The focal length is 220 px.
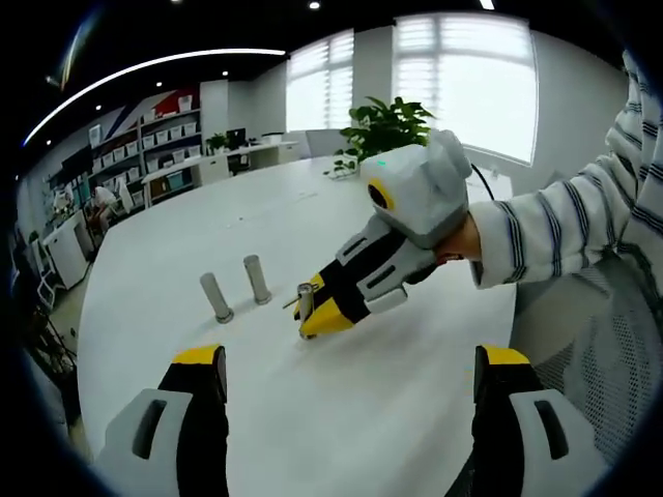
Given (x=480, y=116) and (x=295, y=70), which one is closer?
(x=480, y=116)

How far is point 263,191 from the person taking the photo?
0.692 m

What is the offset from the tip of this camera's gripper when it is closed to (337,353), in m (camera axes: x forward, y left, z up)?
(0.097, 0.013, -0.046)

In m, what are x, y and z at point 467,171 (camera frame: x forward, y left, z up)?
(0.126, -0.083, 0.056)

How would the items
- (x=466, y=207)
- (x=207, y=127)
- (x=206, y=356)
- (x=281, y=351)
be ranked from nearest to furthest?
1. (x=206, y=356)
2. (x=466, y=207)
3. (x=281, y=351)
4. (x=207, y=127)

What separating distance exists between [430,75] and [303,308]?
2797 mm

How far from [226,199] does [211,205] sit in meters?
0.059

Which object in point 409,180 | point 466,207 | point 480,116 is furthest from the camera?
point 480,116

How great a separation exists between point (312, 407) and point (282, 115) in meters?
4.869

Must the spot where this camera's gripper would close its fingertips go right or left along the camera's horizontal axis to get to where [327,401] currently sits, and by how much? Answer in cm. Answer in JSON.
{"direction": "left", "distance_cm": 2.0}

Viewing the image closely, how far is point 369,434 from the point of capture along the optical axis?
139mm

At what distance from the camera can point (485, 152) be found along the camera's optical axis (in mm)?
1785

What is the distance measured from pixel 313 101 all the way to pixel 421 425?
4129 mm

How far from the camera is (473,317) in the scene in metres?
0.247

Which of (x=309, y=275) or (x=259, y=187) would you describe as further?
(x=259, y=187)

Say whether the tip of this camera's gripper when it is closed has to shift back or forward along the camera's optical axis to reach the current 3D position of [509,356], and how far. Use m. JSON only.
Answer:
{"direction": "back", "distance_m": 0.037}

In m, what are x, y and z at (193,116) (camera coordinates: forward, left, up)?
(3.306, 3.428, 3.066)

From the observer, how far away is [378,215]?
8.24 inches

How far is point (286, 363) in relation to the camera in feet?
0.651

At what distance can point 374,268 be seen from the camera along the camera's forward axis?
8.07 inches

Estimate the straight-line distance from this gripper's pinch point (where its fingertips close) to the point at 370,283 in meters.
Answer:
0.070

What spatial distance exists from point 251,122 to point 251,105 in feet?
1.647

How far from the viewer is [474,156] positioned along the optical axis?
6.180ft

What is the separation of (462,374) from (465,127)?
8.206 ft

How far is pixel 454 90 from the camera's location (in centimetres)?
169.2

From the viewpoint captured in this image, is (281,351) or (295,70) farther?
(295,70)

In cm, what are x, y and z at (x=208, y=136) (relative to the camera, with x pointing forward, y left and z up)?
(382.6, 318.2, 271.2)
